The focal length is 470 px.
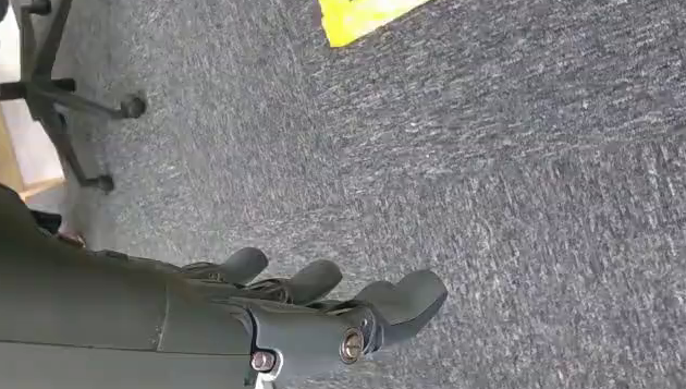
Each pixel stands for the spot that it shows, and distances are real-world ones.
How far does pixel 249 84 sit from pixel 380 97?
31.2cm

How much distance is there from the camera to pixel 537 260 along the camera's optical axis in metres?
0.671

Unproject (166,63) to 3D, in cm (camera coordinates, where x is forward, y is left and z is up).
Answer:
(109.2, 42.7, 31.6)

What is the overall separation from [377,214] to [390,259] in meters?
0.082

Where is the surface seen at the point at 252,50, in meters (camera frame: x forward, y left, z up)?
(0.904, 0.179, 0.283)

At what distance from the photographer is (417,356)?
846mm

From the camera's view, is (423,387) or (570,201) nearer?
(570,201)

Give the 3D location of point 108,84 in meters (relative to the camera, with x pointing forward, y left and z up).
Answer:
(1.285, 0.674, 0.316)

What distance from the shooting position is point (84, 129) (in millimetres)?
1439

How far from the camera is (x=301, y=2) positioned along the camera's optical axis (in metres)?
0.802

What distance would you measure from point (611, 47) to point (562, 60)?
0.052 metres

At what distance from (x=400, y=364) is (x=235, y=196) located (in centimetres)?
49.2

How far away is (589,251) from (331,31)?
501 millimetres

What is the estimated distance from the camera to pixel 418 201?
0.761 meters

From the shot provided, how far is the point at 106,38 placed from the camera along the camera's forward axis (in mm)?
1229

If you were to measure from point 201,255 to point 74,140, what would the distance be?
699 mm

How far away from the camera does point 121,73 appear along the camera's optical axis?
4.028 feet

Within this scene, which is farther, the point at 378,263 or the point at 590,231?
the point at 378,263

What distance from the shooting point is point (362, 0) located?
0.727 meters

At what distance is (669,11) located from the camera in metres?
0.515

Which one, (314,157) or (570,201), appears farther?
(314,157)
